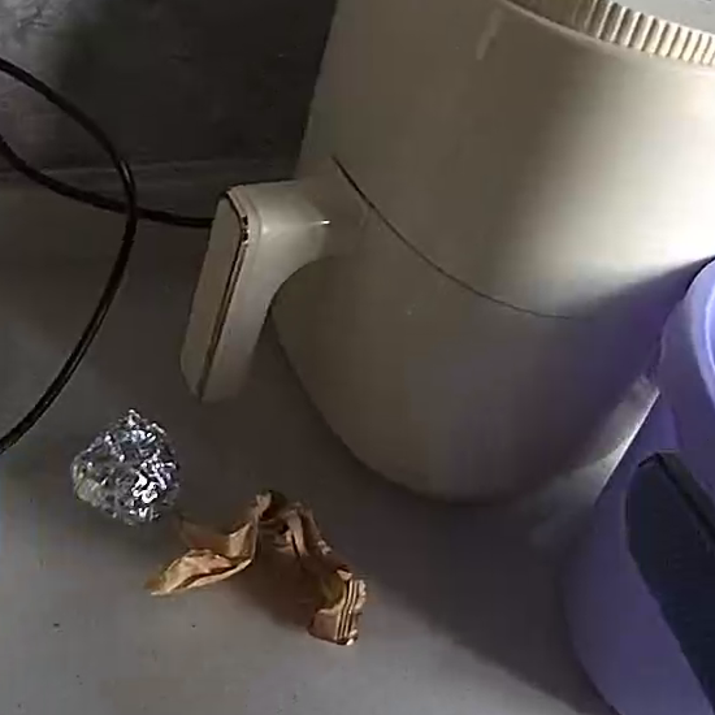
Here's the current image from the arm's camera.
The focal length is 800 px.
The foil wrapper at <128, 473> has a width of 44 mm.
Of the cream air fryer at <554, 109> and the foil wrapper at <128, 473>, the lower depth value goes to the cream air fryer.
